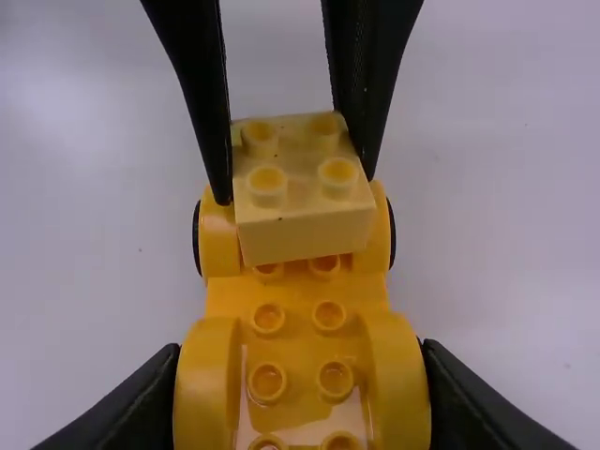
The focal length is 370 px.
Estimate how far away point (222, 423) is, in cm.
7.5
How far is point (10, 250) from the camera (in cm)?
13.5
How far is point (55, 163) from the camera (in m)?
0.163
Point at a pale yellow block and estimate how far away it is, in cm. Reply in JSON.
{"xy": [305, 205], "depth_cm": 8.8}
